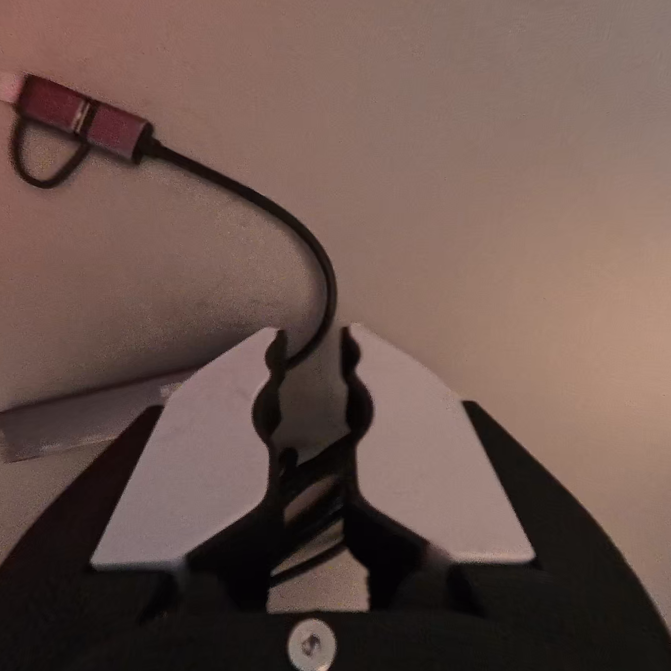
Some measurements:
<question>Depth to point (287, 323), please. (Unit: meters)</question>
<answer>0.162</answer>
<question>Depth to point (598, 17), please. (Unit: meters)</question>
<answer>0.146</answer>
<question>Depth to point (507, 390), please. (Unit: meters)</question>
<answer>0.159</answer>
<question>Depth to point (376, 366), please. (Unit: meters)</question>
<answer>0.107</answer>
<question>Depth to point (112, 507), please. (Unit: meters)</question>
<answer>0.068</answer>
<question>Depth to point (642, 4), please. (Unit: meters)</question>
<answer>0.145</answer>
